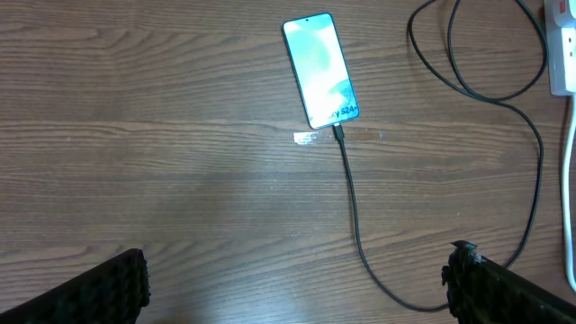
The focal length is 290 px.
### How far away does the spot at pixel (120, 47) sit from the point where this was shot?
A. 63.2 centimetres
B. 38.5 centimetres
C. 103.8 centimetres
B. 38.5 centimetres

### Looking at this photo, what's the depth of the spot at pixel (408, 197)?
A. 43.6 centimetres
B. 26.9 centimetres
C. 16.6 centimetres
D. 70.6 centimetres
A. 43.6 centimetres

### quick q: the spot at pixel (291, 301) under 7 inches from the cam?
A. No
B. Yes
A. No

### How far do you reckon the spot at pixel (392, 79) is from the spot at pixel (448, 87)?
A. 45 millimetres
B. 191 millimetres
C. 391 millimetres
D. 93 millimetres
D. 93 millimetres

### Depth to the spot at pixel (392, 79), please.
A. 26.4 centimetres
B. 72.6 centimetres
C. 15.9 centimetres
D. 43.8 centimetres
D. 43.8 centimetres

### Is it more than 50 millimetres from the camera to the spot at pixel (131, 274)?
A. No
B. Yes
B. Yes

